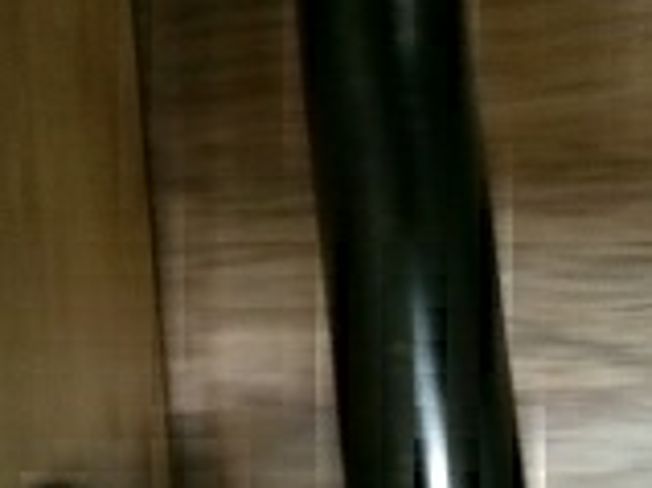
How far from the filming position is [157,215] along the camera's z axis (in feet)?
0.74

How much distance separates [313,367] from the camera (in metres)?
0.22

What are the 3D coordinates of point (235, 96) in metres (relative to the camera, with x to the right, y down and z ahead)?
(-0.016, -0.026, 0.226)

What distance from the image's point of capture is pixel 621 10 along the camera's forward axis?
0.22 metres

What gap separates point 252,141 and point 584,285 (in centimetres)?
6.3

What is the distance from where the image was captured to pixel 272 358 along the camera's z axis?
0.22 m

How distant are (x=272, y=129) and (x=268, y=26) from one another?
0.02 metres

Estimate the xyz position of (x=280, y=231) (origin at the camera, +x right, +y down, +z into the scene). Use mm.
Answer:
(-8, -2, 222)

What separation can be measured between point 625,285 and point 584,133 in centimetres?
2.7

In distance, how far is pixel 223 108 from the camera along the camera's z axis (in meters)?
0.23

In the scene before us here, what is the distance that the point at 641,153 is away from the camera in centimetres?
21.4

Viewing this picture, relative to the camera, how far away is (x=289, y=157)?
22.3 centimetres

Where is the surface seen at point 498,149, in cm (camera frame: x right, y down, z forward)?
(3.0, -1.6, 21.8)

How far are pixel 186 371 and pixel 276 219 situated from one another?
0.101ft

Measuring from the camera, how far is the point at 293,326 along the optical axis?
0.723 ft

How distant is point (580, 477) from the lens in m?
0.21
